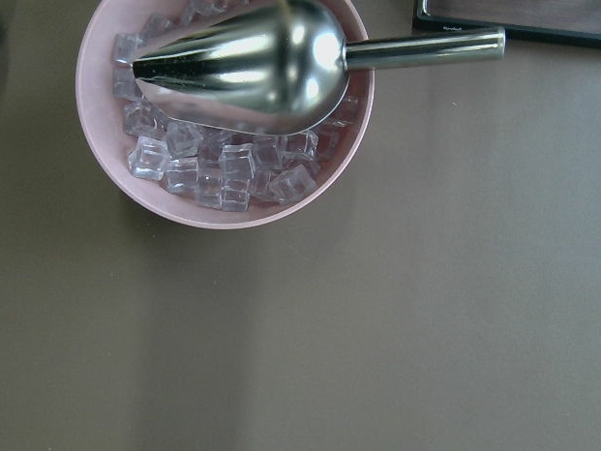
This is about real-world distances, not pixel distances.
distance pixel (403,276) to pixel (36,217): 32 cm
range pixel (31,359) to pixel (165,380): 12 cm
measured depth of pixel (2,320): 39 cm
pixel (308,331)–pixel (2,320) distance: 27 cm
